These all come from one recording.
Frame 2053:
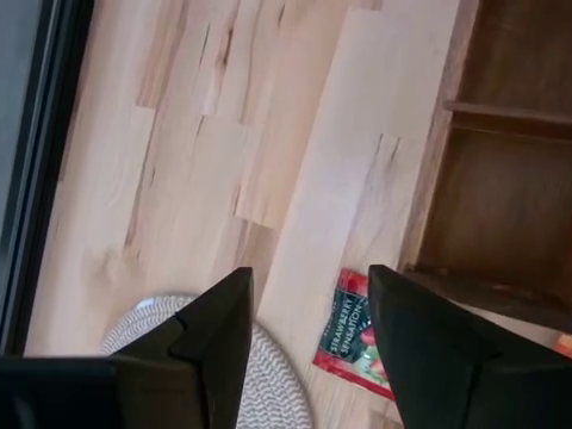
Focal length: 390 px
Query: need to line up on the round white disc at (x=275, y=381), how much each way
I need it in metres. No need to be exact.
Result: 0.01 metres to the left, 0.13 metres down
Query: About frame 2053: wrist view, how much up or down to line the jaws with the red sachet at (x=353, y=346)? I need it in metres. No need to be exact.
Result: 0.10 metres down
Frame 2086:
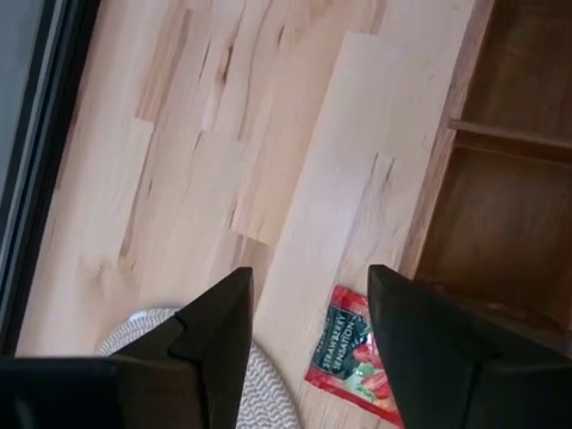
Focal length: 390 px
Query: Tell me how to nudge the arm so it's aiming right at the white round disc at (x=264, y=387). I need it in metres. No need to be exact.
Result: 0.02 metres to the left, 0.14 metres down
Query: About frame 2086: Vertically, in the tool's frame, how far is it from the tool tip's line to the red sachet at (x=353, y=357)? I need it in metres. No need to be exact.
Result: 0.10 metres down
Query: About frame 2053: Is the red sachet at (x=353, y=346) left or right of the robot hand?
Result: right
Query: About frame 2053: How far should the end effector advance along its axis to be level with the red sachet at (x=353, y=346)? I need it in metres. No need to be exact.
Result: 0.10 metres
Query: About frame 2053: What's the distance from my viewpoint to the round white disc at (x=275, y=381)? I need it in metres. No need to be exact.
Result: 0.26 metres
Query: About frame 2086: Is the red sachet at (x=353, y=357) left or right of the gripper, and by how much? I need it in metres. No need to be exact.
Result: 0.04 metres to the right
